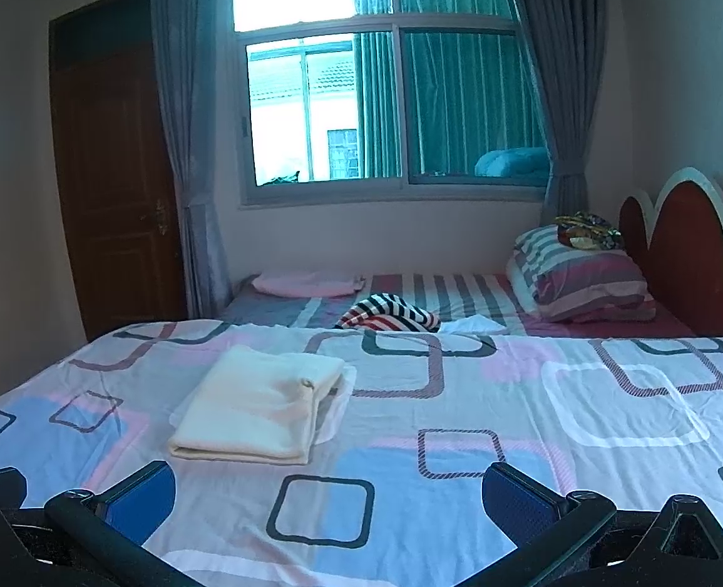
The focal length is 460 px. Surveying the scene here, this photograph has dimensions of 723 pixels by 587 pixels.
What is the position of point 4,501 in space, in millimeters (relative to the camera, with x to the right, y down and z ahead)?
(-143, 79, 131)

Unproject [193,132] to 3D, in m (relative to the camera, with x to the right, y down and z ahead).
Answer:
(-0.840, -0.850, 2.191)

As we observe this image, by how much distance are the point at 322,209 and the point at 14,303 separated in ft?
6.167

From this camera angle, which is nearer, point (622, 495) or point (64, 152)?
point (622, 495)

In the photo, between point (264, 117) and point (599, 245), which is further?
point (264, 117)

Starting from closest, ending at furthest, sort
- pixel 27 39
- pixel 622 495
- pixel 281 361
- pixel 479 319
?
pixel 622 495
pixel 281 361
pixel 479 319
pixel 27 39

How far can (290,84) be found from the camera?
7.854 ft

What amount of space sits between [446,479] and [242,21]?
8.558ft

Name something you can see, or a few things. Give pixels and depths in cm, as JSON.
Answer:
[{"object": "striped garment", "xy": [387, 312], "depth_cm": 139.7}]

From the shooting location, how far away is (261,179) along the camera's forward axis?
2555 mm

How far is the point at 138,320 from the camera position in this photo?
261.7cm

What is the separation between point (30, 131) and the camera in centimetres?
224.4

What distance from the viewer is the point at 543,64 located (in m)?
2.028

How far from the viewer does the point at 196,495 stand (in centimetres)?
46.4

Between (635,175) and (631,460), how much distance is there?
2116mm

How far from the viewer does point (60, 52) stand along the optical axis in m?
2.204

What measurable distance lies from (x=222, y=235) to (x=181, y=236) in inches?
9.06

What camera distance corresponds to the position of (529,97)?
2275 millimetres
